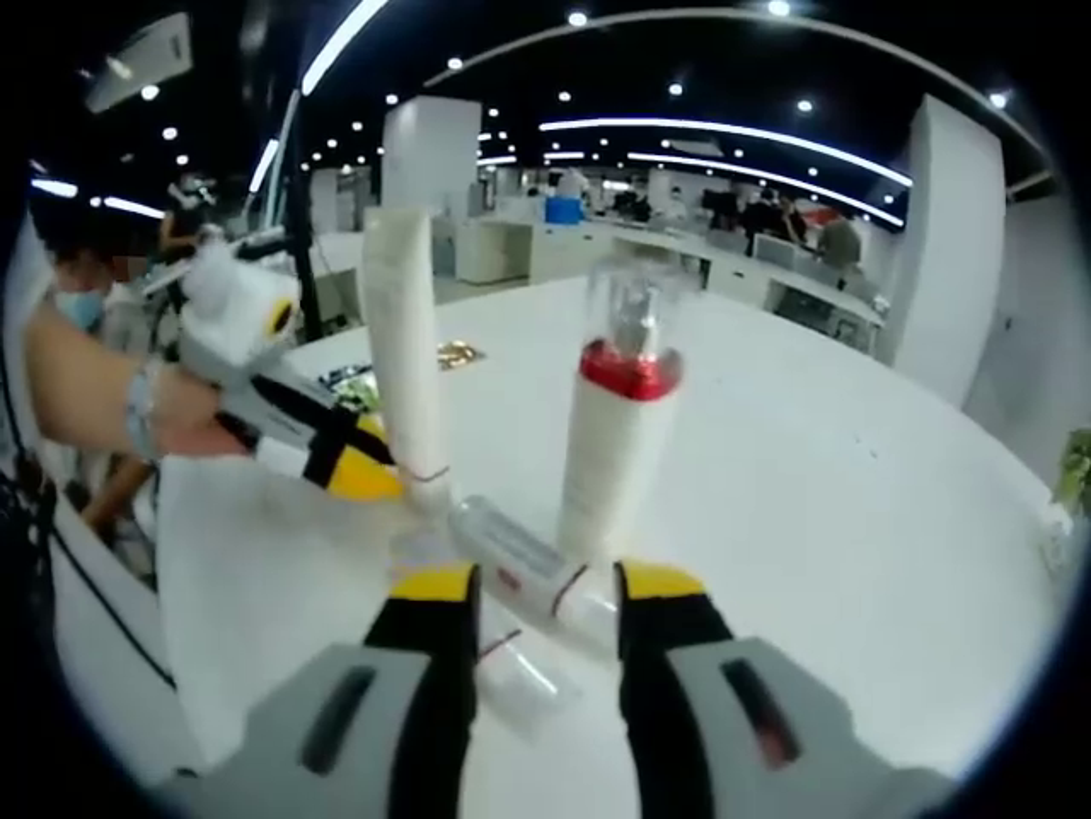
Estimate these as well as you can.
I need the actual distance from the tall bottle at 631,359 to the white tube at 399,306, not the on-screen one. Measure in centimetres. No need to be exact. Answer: About 11 cm
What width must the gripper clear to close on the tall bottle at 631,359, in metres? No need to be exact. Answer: About 0.04 m
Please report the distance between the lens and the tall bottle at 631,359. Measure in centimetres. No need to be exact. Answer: About 13 cm
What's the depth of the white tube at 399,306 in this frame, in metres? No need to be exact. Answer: About 0.16 m
